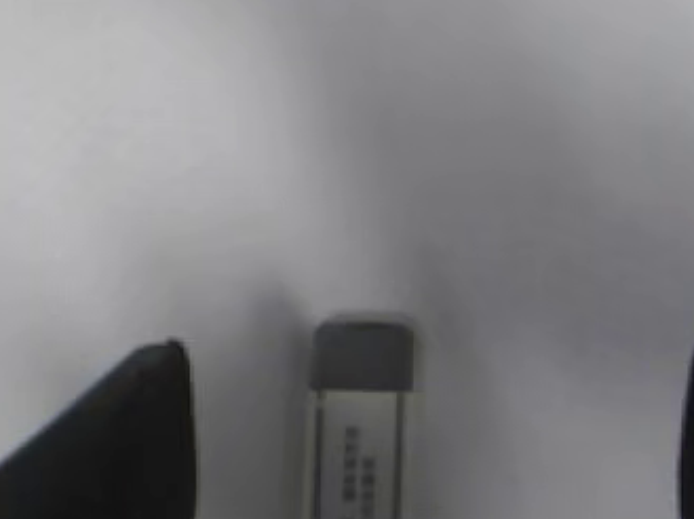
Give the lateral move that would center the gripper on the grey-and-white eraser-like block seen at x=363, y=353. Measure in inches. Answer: 0.4 in left.
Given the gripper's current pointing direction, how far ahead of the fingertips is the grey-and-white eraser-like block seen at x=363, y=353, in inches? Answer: Approx. 1.3 in.
